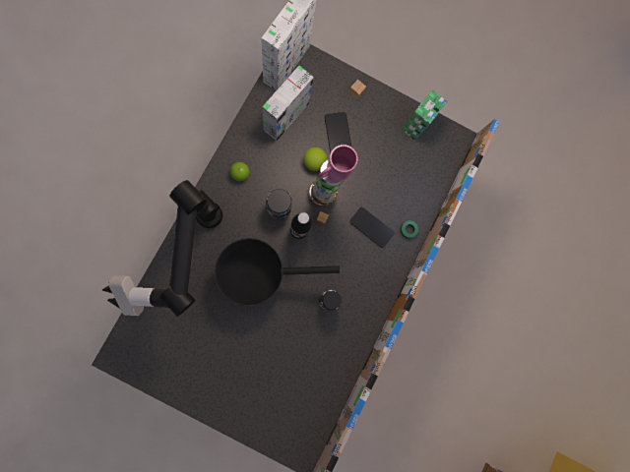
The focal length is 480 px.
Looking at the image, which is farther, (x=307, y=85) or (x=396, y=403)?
(x=396, y=403)

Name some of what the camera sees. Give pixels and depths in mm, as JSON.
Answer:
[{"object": "phone", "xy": [371, 227], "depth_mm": 1584}, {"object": "box", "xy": [286, 102], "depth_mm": 1413}, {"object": "bottle", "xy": [300, 225], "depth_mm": 1384}]

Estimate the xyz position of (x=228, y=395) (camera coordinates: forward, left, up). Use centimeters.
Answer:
(148.5, 26.4, -49.0)

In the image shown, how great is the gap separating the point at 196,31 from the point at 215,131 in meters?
0.505

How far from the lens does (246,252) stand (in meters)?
1.543

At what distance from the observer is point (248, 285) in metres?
1.529

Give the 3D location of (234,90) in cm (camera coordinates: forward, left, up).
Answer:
(231.4, 38.3, 69.3)

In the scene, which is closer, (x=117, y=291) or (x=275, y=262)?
(x=117, y=291)

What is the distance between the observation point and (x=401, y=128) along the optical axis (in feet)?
5.401

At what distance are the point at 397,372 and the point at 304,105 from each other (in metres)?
1.281

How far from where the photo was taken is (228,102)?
90.70 inches

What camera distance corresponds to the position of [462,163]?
1.648m

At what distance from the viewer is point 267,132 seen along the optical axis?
1.591 metres

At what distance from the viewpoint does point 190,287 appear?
4.978ft

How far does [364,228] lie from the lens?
158.1 cm

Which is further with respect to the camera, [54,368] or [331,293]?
[54,368]

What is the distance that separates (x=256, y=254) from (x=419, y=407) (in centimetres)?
117.2

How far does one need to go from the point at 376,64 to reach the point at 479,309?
4.223 feet
